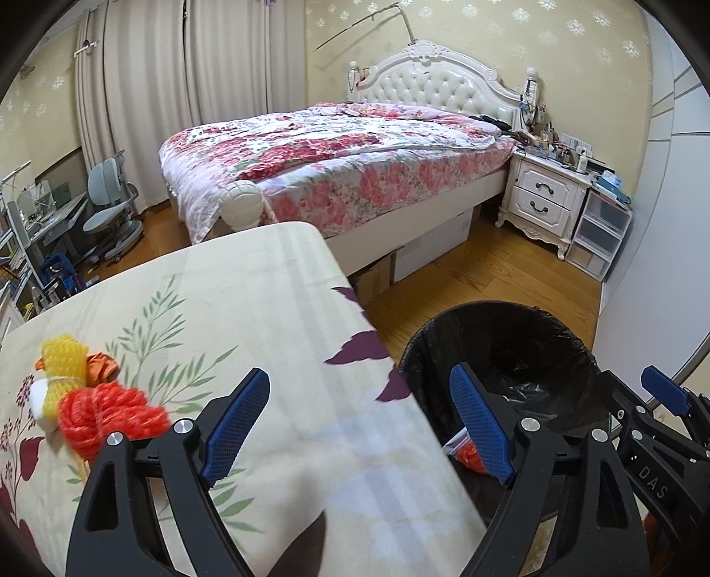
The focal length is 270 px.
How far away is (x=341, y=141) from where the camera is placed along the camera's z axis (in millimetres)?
717

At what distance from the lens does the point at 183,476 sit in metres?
0.05

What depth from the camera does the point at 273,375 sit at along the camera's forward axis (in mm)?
179

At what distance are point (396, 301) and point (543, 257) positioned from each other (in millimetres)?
1074

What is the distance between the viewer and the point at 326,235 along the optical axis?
2.346 feet

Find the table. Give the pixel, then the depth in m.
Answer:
[249,284], 0.249 m

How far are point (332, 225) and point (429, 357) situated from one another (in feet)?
1.69

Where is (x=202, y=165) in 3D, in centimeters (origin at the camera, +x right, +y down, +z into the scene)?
(-46.8, -40.3, 65.7)

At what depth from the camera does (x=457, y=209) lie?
1188 millimetres

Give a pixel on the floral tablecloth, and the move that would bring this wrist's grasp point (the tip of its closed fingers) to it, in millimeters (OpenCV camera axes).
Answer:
(284,355), offset (-52, 7, 61)

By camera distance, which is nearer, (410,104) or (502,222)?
(502,222)

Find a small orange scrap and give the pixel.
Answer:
[102,366]

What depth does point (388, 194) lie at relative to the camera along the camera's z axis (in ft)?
2.61

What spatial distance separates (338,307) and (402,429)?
0.12 meters

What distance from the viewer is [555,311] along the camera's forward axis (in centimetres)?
107.0

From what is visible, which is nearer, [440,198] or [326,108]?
[440,198]

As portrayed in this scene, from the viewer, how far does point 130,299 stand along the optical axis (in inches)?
9.25

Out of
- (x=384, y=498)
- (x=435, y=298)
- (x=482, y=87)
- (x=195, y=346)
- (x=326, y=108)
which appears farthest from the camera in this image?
(x=326, y=108)

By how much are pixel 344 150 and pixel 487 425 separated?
753 millimetres

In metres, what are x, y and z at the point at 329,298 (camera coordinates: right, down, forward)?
(-0.024, -0.001, 0.238)
